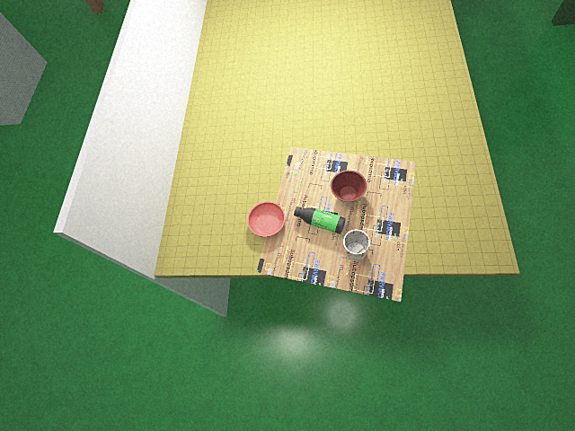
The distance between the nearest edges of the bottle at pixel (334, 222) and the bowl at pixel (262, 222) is 26 mm.
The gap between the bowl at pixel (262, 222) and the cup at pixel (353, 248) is 189 mm.
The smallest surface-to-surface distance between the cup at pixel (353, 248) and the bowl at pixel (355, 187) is 102 mm.
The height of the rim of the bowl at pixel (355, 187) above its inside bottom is 48 mm.
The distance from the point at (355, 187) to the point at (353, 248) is 198 mm.
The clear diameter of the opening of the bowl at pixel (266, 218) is 110 mm.
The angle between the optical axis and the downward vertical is 26°.
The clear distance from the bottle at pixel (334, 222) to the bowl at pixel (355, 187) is 45 mm.
